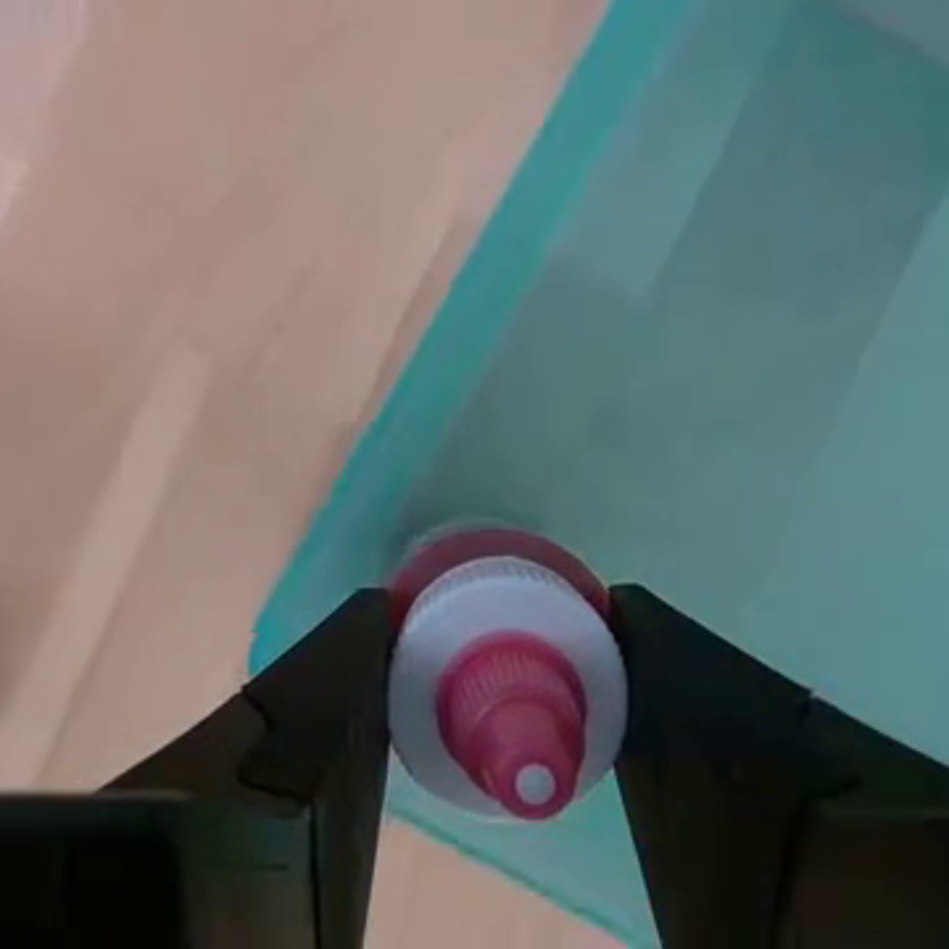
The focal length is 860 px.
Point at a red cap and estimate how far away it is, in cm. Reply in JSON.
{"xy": [512, 697], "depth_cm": 8.0}
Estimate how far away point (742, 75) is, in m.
0.18
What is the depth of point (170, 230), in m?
0.19
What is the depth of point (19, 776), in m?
0.20
